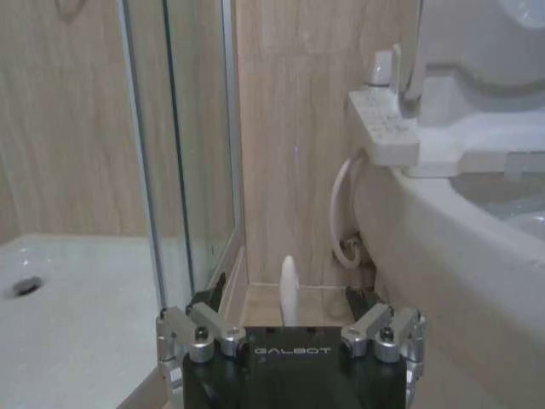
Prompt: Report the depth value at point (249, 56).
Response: Approximately 83.8 cm

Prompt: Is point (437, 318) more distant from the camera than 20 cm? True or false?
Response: True

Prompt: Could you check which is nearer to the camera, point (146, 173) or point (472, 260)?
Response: Point (472, 260)

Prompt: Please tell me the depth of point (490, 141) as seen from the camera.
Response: Approximately 49.4 cm

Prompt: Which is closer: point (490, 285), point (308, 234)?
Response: Point (490, 285)

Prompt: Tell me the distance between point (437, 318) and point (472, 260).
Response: Approximately 12.3 cm

